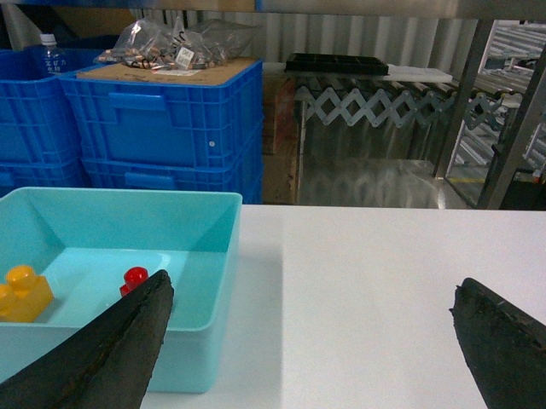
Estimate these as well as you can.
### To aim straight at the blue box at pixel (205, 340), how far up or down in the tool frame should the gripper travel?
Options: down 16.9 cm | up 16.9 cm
down 16.9 cm

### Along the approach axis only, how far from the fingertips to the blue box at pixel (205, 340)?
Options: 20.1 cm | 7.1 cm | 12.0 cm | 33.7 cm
12.0 cm

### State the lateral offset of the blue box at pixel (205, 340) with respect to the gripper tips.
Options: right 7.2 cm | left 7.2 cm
left 7.2 cm

